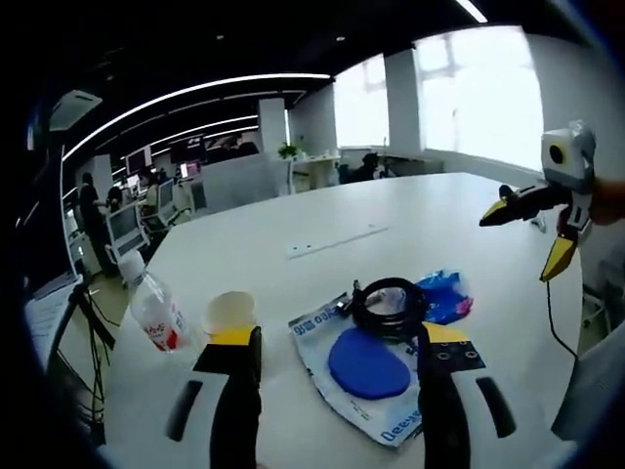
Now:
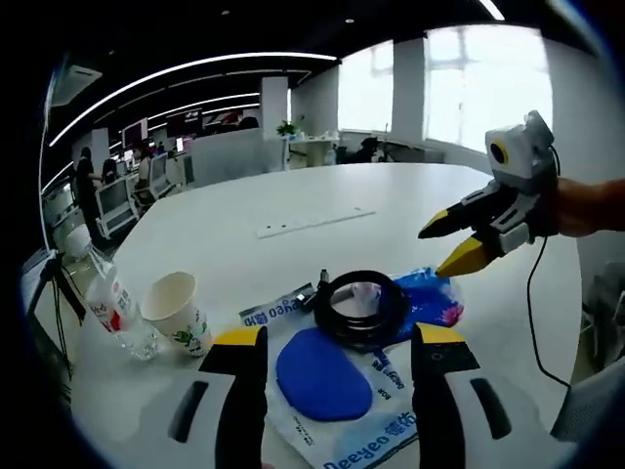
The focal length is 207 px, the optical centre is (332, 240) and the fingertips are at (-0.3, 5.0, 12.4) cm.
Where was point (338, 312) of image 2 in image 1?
[373, 312]
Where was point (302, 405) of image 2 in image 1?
[354, 389]
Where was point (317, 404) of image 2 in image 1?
[367, 386]
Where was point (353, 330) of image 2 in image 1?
[386, 326]
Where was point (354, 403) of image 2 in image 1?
[396, 382]
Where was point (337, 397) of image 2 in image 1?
[382, 379]
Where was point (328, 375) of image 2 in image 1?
[372, 363]
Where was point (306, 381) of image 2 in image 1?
[355, 370]
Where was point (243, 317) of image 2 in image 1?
[292, 325]
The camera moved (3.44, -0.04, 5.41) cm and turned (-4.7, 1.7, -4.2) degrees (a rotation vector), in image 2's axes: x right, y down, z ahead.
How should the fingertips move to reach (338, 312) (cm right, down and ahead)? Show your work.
Match in image 1: (373, 312)
Lens distortion: too large to triangulate
Estimated depth ≈ 24.9 cm
Right of the camera ≈ 0.8 cm
Down from the camera ≈ 8.9 cm
From the fingertips = (right, down, depth) - fingertips = (0.8, 8.9, 24.9) - (-0.3, 5.0, 12.4) = (1.1, 3.9, 12.5) cm
Is that point where the fingertips would close? no
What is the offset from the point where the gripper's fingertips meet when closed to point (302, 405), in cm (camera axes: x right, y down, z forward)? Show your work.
Match in image 1: (354, 389)
Lens distortion: too large to triangulate
Estimated depth ≈ 13.9 cm
Right of the camera ≈ -2.7 cm
Down from the camera ≈ 14.5 cm
From the fingertips = (right, down, depth) - fingertips = (-2.7, 14.5, 13.9) - (-0.3, 5.0, 12.4) = (-2.4, 9.5, 1.5) cm
Is that point where the fingertips would close? no
